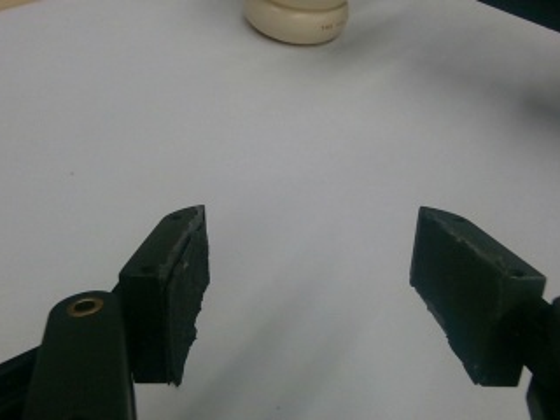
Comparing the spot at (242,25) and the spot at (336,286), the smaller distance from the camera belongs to the spot at (336,286).
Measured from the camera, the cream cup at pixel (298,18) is 33.1 centimeters away.
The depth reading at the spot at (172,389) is 16.7 centimeters.
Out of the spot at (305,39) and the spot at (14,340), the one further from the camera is the spot at (305,39).
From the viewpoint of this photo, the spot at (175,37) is 33.4 centimeters away.
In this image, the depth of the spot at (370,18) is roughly 40.4 centimeters.
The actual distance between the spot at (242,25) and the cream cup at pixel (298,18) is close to 6.0 centimeters.
